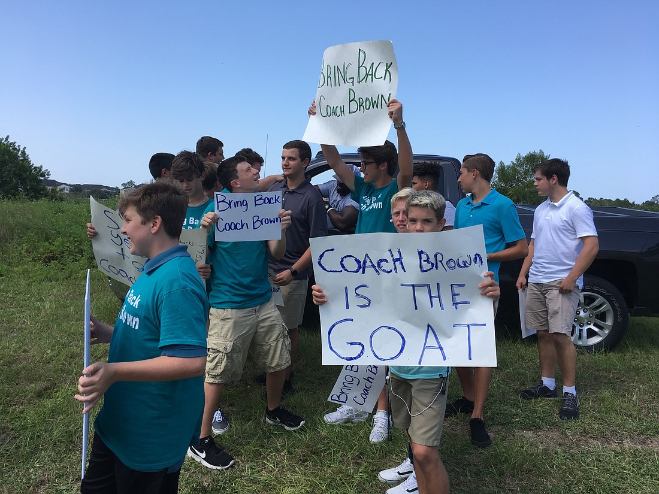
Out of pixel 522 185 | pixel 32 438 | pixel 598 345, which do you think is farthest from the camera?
pixel 522 185

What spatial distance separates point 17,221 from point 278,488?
10.9 metres

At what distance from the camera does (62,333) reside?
5016 mm

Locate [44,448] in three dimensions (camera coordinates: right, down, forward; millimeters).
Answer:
(-1782, 1257, 3002)

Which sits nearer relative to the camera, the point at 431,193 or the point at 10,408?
the point at 431,193

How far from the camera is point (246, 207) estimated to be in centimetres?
301

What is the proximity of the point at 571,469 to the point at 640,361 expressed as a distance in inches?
93.8

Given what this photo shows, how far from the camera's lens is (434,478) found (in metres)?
2.12

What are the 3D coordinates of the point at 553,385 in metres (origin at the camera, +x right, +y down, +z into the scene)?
(1.82, 1.13, 3.92)

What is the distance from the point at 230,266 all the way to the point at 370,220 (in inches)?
37.3

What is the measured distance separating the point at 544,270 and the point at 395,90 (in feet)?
6.86

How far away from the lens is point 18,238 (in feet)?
33.9

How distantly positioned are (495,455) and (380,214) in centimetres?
166

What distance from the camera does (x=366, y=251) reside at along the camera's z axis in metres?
2.18

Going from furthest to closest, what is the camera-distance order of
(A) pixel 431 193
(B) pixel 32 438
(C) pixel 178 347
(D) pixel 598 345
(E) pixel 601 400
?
1. (D) pixel 598 345
2. (E) pixel 601 400
3. (B) pixel 32 438
4. (A) pixel 431 193
5. (C) pixel 178 347

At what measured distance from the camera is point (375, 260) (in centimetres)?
217

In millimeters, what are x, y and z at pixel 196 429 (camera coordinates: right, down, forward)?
(-546, 746, 1969)

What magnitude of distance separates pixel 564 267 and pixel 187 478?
10.2 feet

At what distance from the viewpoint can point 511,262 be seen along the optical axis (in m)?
5.07

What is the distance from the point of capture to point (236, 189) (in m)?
3.20

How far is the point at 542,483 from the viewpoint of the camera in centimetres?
275

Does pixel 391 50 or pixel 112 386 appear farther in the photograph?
pixel 391 50

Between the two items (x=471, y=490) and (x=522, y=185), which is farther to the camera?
(x=522, y=185)
